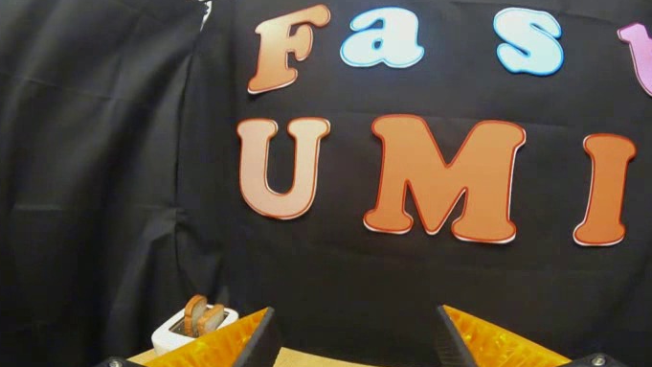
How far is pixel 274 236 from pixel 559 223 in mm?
754

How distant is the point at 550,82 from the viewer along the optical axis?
0.58 metres

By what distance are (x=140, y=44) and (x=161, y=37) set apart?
4.01 inches

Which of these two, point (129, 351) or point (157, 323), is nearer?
point (129, 351)

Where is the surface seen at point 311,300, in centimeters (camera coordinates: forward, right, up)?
(82.4, -4.7, -37.4)

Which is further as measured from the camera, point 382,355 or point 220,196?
point 220,196

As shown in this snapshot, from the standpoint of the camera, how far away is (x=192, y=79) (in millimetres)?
1030

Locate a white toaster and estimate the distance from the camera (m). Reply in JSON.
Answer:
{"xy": [191, 326], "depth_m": 0.461}

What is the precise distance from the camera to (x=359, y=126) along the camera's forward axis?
784mm

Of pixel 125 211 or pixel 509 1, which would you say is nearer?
pixel 509 1

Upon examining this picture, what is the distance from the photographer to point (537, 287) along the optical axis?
0.58 meters

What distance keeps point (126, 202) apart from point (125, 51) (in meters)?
0.57

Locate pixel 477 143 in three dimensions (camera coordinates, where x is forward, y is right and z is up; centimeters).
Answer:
(65.5, 34.5, 10.7)

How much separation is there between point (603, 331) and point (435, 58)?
96.0cm

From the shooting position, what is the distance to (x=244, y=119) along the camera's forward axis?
0.95m

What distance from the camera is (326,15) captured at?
2.788 feet

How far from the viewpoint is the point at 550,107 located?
0.58 meters

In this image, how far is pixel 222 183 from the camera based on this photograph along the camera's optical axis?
0.98m
